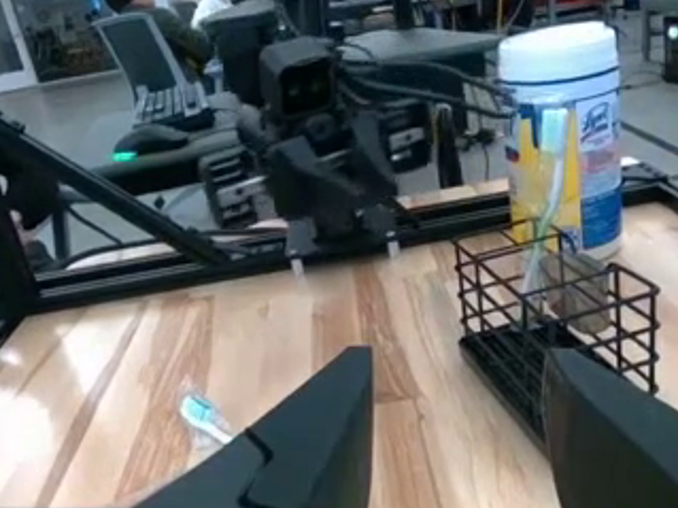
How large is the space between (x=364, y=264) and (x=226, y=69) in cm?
27.7

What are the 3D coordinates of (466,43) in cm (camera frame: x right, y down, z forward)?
(23.1, -37.8, 122.3)

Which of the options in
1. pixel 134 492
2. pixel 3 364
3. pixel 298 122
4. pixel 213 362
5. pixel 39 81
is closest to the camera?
pixel 134 492

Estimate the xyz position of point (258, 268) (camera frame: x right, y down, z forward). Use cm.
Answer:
(-8.8, 1.7, 77.4)

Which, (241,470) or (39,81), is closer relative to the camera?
(241,470)

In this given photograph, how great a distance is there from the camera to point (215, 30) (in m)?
0.539

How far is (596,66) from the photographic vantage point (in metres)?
0.582

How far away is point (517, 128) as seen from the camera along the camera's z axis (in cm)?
62.2

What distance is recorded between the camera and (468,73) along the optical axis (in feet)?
4.048

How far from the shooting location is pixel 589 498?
0.082m

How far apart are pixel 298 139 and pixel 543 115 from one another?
238mm

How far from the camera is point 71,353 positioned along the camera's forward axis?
26.61 inches

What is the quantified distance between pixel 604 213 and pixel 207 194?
368 mm

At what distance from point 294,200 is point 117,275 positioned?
38.2 centimetres

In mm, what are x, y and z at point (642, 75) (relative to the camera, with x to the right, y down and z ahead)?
(2316, -1360, 5056)

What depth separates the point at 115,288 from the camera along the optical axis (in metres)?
0.780

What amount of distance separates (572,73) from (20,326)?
61.2 cm

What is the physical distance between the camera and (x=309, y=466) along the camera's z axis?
6.8 centimetres

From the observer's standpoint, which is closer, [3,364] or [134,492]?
[134,492]

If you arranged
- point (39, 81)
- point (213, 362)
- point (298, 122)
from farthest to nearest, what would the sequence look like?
point (39, 81), point (213, 362), point (298, 122)

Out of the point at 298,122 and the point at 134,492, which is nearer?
the point at 134,492

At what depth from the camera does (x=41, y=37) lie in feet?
15.604

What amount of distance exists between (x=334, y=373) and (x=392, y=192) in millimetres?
378
